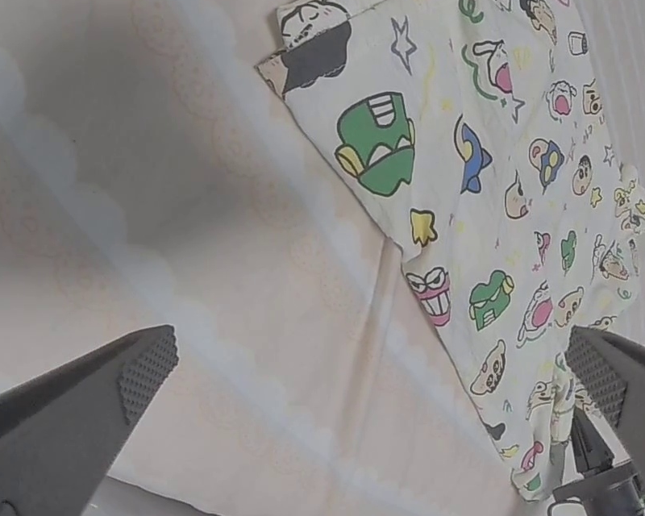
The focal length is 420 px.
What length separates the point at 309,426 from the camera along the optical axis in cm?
23.1

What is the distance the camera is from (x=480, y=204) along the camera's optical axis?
247 mm

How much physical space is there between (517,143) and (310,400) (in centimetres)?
23.2

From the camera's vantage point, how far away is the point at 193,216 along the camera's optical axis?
165mm

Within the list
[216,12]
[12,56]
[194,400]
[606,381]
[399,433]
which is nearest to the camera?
[606,381]

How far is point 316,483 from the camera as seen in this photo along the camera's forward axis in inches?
9.77

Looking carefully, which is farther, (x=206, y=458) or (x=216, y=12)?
(x=206, y=458)

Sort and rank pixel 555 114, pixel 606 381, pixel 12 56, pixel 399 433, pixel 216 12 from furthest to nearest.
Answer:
pixel 555 114 → pixel 399 433 → pixel 216 12 → pixel 12 56 → pixel 606 381

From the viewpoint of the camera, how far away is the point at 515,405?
36.1cm

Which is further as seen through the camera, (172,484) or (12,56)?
(172,484)

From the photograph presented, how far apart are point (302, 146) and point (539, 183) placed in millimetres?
239

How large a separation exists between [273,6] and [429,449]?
309 mm

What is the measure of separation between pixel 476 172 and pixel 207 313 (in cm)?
16.6

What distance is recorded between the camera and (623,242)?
18.89 inches

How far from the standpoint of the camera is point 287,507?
24.4 cm

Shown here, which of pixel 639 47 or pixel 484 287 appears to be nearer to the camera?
pixel 484 287

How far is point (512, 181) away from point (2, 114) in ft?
0.91

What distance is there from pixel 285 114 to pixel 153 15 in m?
0.07

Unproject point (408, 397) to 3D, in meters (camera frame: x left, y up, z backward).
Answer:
(-0.053, -0.092, -0.274)

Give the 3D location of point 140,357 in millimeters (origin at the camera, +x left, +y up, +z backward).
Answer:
(39, -23, -90)

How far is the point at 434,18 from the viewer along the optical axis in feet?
0.62

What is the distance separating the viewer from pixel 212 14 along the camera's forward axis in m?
0.14

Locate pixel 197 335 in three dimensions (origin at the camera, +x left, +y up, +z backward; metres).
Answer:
(0.053, -0.034, -0.180)
